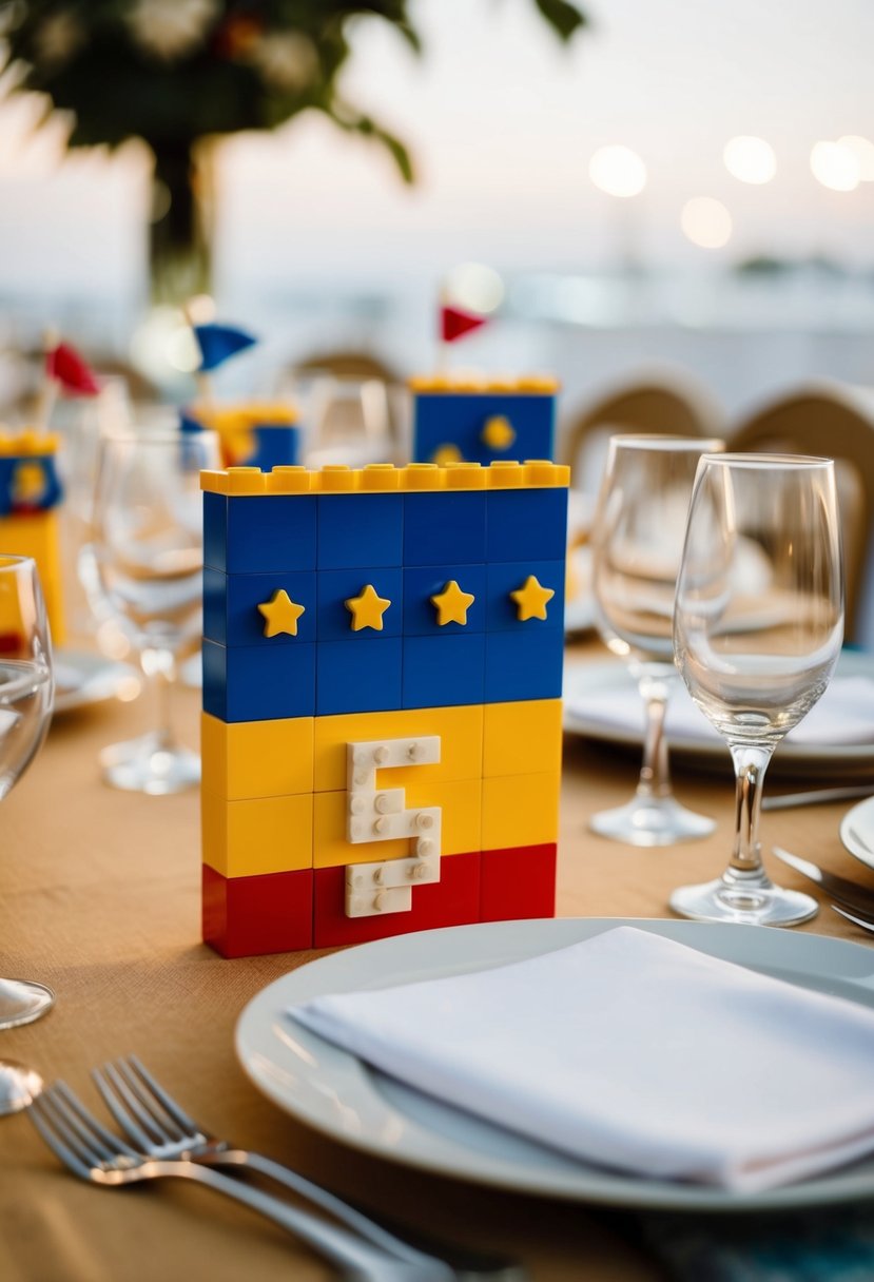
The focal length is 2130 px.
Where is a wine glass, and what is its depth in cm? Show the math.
Position in the image: (755, 642)
Opposite edges: (739, 919), (766, 454)
Span in the image = √((766 - 739)² + (919 - 454)²) = 466 px
Real span ≈ 18.1 cm
Distance = focal length · real span / span in the image = 2130 · 18.1 / 466 = 82.7 cm
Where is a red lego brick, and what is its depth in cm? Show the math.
Position in the image: (420, 918)
Opposite edges: (314, 919), (479, 890)
Span in the image = √((479 - 314)² + (919 - 890)²) = 168 px
Real span ≈ 6.5 cm
Distance = focal length · real span / span in the image = 2130 · 6.5 / 168 = 82.4 cm
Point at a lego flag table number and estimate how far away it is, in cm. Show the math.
Position in the image: (379, 700)
Opposite edges: (348, 943), (413, 466)
Span in the image = √((413 - 348)² + (943 - 466)²) = 481 px
Real span ≈ 18.4 cm
Distance = focal length · real span / span in the image = 2130 · 18.4 / 481 = 81.5 cm
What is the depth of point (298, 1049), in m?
0.68
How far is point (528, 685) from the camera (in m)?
0.85
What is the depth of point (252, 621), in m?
0.79
